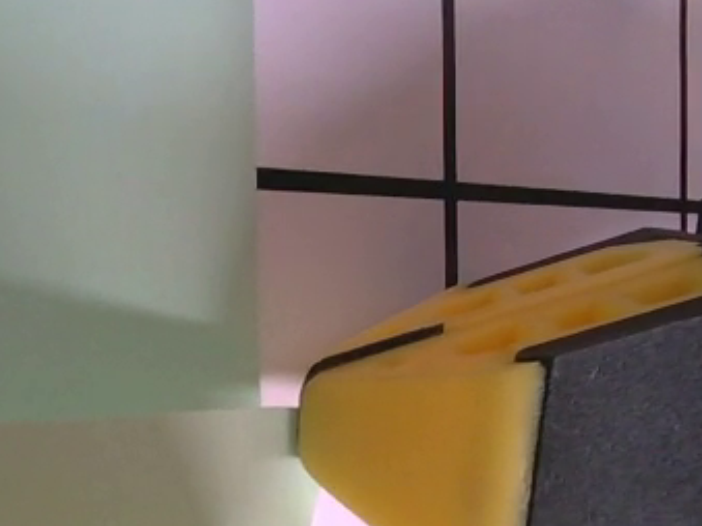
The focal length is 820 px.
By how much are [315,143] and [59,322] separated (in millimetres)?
58

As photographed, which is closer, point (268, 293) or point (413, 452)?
point (413, 452)

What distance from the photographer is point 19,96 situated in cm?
11.7

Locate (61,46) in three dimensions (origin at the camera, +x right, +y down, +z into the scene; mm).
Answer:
(-43, -32, 121)

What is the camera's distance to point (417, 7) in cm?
17.1

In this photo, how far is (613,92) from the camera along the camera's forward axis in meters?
0.22

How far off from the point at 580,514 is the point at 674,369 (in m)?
0.02

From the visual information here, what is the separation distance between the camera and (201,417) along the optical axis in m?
0.14

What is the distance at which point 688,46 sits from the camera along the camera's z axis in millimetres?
245

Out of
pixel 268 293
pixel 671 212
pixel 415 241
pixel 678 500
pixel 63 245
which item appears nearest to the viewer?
pixel 678 500

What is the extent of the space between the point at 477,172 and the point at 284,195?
5.3cm

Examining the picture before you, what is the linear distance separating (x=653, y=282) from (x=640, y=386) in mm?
24

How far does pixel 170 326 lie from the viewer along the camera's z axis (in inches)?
5.22

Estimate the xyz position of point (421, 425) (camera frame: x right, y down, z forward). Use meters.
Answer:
(0.009, 0.022, 0.108)

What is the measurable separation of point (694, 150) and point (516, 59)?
85 millimetres

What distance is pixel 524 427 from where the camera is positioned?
0.324ft

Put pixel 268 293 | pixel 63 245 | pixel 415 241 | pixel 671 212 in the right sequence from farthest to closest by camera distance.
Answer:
pixel 671 212 > pixel 415 241 > pixel 268 293 > pixel 63 245

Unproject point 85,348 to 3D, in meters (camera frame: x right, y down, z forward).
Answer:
(-0.040, 0.013, 0.123)

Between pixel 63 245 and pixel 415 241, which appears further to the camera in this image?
pixel 415 241

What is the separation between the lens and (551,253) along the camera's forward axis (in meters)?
0.20

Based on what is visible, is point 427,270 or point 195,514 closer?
point 195,514

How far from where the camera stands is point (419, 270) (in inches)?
6.71
